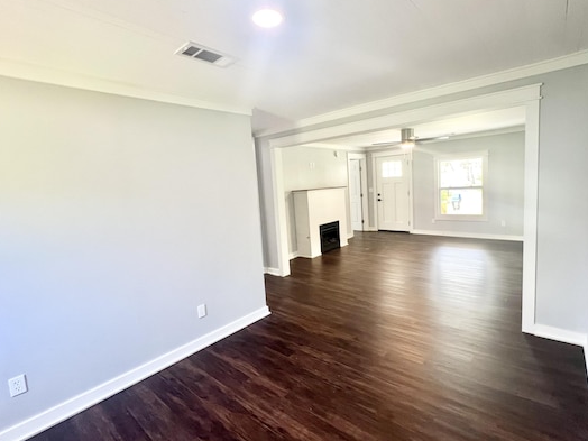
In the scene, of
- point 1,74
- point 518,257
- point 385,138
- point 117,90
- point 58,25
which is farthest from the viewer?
point 385,138

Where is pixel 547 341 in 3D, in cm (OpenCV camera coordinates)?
(217, 104, 246)

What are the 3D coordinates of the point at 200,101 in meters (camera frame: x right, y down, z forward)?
(-0.85, -1.10, 2.86)

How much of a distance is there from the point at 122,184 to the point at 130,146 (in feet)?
1.01

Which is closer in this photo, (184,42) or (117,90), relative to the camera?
(184,42)

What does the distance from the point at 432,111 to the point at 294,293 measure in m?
2.75

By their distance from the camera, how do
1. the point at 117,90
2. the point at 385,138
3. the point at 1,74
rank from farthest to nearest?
the point at 385,138 > the point at 117,90 > the point at 1,74

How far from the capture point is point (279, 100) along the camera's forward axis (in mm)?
3088

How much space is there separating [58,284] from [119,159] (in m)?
0.97

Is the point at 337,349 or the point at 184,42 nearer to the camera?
the point at 184,42

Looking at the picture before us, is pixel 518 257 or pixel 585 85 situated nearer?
pixel 585 85

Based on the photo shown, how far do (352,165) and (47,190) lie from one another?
681 centimetres

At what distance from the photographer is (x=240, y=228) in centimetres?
329

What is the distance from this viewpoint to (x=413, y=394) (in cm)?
204

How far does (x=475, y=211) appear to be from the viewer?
6.56 metres

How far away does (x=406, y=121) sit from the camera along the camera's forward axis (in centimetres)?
304

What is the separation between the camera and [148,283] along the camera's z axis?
2.63m

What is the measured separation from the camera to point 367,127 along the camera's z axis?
11.0 ft

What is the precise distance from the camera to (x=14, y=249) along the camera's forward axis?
6.63 ft

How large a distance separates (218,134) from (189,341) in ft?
6.53

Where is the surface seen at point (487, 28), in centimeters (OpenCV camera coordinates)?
(116, -115, 172)

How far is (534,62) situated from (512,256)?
3.72 meters

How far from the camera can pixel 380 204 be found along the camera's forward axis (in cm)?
812
